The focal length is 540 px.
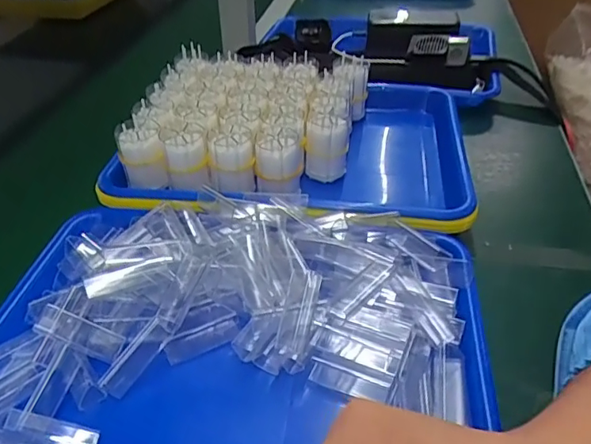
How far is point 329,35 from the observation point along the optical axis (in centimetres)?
86.4

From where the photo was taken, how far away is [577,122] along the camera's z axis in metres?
1.70

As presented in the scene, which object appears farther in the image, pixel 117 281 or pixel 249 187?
pixel 249 187

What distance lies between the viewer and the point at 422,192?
1.820 feet

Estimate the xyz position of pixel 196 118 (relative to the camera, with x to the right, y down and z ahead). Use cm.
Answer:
(-9.0, -9.5, 49.4)

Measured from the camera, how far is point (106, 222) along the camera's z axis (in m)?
0.46

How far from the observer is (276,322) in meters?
0.37

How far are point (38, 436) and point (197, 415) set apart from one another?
93 millimetres

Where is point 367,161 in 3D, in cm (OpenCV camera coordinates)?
(7.7, -6.5, 57.4)

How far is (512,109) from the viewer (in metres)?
0.67

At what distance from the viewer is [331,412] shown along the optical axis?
363mm

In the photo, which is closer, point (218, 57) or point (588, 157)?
point (218, 57)

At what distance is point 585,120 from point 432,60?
1.24 m

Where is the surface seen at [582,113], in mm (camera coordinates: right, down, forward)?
(902, -340, 1693)

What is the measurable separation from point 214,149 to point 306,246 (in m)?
0.12

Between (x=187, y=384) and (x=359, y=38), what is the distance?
0.63 metres

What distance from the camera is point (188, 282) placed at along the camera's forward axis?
1.244 feet

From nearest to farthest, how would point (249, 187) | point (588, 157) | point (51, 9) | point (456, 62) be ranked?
1. point (249, 187)
2. point (456, 62)
3. point (51, 9)
4. point (588, 157)

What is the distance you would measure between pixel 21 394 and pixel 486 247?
369 mm

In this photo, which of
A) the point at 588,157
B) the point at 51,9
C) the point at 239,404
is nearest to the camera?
the point at 239,404

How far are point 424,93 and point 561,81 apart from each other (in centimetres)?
141.1

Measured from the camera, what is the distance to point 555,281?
0.44 m

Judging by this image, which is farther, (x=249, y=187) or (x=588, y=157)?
(x=588, y=157)
